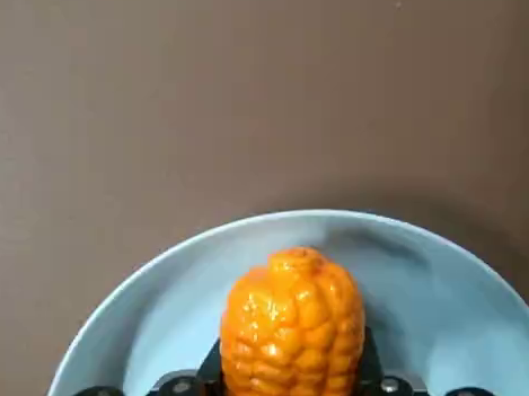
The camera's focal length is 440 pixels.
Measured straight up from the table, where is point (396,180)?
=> 0mm
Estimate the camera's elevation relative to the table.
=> 157mm
